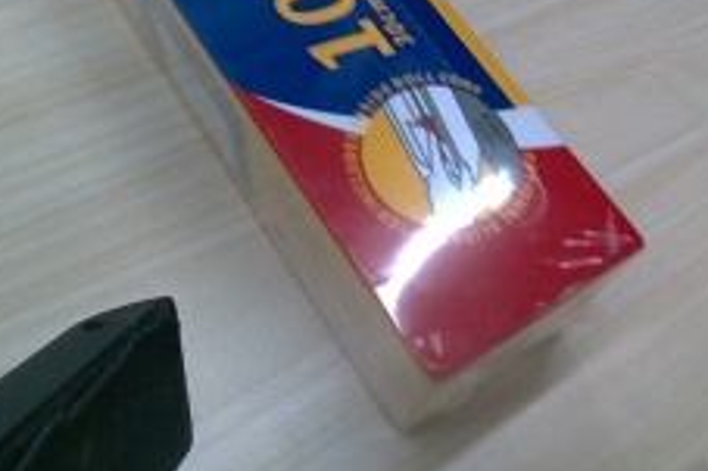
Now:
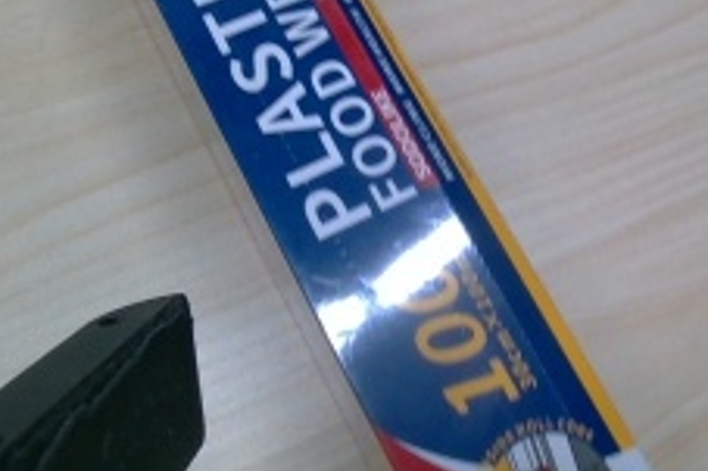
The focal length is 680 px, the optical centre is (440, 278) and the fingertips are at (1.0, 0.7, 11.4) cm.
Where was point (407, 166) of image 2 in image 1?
out of view
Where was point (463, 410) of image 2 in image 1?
[331, 65]
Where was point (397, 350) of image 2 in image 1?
[255, 14]
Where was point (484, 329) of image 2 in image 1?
out of view
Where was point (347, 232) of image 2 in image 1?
out of view
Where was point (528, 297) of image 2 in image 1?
out of view
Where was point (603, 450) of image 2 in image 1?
[494, 104]
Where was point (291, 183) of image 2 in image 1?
out of view
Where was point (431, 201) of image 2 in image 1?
out of view
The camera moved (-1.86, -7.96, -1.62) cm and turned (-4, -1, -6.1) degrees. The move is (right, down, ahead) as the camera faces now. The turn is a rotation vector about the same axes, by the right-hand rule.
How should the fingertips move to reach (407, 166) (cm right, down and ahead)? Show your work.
In image 1: out of view, so can't triangulate
Depth by eye ≈ 15.6 cm
Right of the camera = (x − centre x) × depth ÷ focal length = (407 − 440) × 15.6 ÷ 680 = -0.8 cm
Down from the camera = (y − centre y) × depth ÷ focal length = (166 − 278) × 15.6 ÷ 680 = -2.6 cm
From the fingertips = (right, down, depth) − fingertips = (-0.8, -2.6, 15.6) − (1.0, 0.7, 11.4) = (-1.8, -3.3, 4.2) cm
Between the fingers? no
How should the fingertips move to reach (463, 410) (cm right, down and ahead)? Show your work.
In image 1: (331, 65)
Lens distortion: small
Corrected for the turn = (331, 65) rotated by (4, 1, 6.1) degrees = (367, 2)
Parallax in y = 2 − 410 = -408 px
Pixels from centre = 2 − 278 = -276 px
Depth = (focal length × move down − pixels from centre × move ahead) ÷ parallax = (680 × (-7.96) − (-276) × (-1.62)) ÷ (-408) = (-5412.8 − 447.12) ÷ (-408) = -5859.92 ÷ (-408) = 14.4 cm
Right of the camera = (x − centre x) × depth ÷ focal length = (463 − 440) × 14.4 ÷ 680 = 0.5 cm
Down from the camera = (y − centre y) × depth ÷ focal length = (410 − 278) × 14.4 ÷ 680 = 2.8 cm
From the fingertips = (right, down, depth) − fingertips = (0.5, 2.8, 14.4) − (1.0, 0.7, 11.4) = (-0.5, 2.1, 3.0) cm
Between the fingers? no
